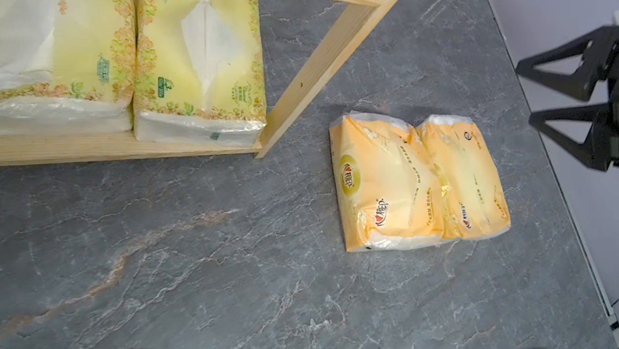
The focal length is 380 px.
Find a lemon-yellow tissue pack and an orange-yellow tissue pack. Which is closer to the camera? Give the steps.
Lemon-yellow tissue pack: pixel (197, 102), depth ≈ 28.4 cm
Orange-yellow tissue pack: pixel (387, 178), depth ≈ 37.7 cm
Compare the depths: 28.4 < 37.7
Closer: lemon-yellow tissue pack
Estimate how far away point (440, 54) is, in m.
0.57
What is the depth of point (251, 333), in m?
0.31
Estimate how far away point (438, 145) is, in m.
0.43
